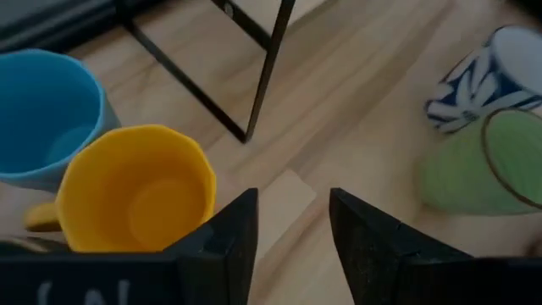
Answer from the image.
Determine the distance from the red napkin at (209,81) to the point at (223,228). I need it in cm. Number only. Red napkin not visible.
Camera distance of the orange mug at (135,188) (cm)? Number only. 23.7
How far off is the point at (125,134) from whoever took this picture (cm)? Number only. 17.1
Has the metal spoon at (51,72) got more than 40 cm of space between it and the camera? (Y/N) No metal spoon in view.
